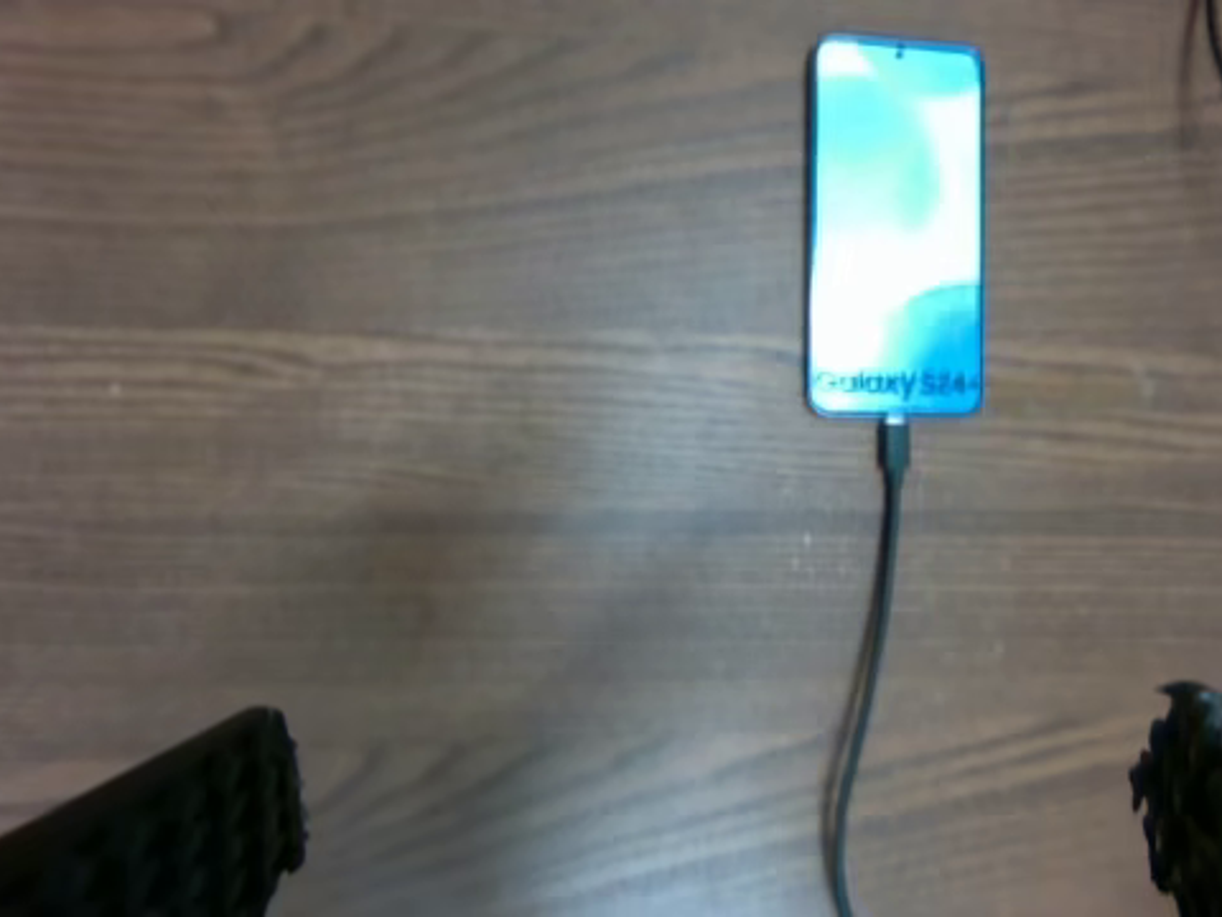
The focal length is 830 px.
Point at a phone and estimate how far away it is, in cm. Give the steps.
Location: (894, 110)
Edge pixels: (810, 225), (983, 225)
Size in the image = 983 - 810 = 173 px
True size: about 7.6 cm
Depth = focal length * true size / size in the image = 830 * 7.6 / 173 = 36.5 cm
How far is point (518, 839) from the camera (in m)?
0.329
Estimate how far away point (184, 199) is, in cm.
31.2
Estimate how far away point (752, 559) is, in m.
0.343
